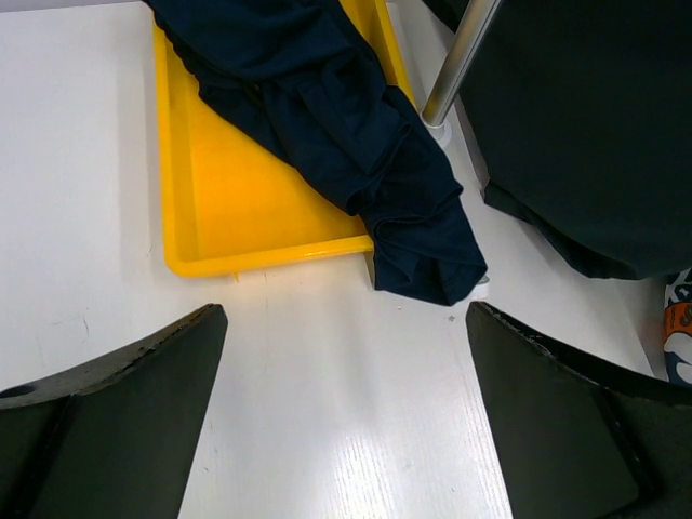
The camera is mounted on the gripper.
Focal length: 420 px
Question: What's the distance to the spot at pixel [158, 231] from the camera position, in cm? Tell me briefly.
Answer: From the lens, the spot at pixel [158, 231] is about 40.9 cm away.

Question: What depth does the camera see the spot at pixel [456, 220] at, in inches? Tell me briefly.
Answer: The spot at pixel [456, 220] sits 14.0 in from the camera.

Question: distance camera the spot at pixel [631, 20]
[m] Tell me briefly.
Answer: Looking through the camera, the spot at pixel [631, 20] is about 0.274 m away.

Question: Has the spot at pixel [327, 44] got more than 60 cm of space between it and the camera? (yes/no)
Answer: no

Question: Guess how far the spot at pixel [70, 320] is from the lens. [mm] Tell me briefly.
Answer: The range from the camera to the spot at pixel [70, 320] is 375 mm.

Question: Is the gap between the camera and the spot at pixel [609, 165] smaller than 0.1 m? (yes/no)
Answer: no

